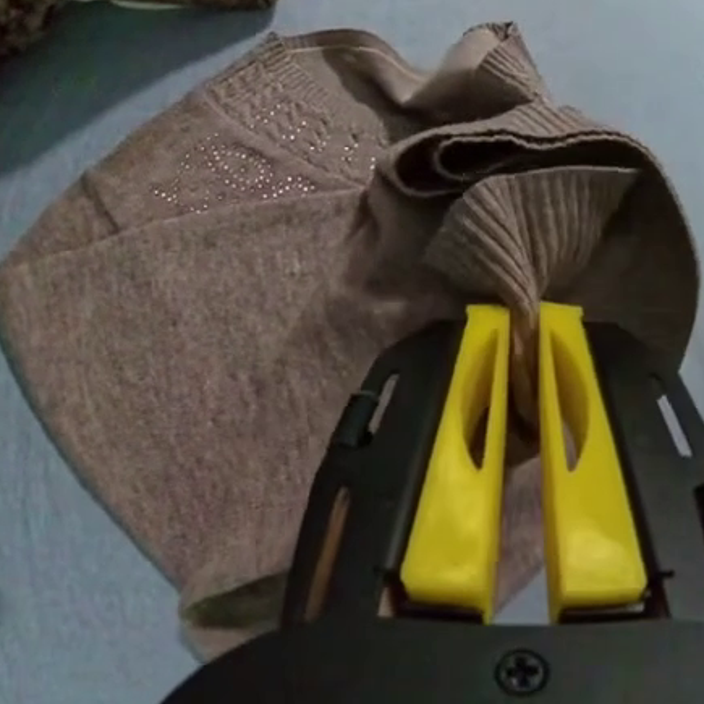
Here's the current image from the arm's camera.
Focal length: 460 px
Under 54 centimetres from the camera, pixel [154, 83]? Answer in JSON.

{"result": true}

What is the distance between the camera and pixel [347, 342]? Measure in cm. Roughly is fine. Answer in JSON.

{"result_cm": 22}

What distance is pixel [373, 112] from the camera at? Measure in cm. Roughly is fine. Answer in JSON.

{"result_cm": 25}

Need depth of pixel [183, 141] from the camera. Measure in cm. Roughly is fine. Answer in JSON.

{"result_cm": 23}

Depth-wise, which is further back, pixel [190, 292] or pixel [631, 104]? Answer in JSON.

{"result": "pixel [631, 104]"}

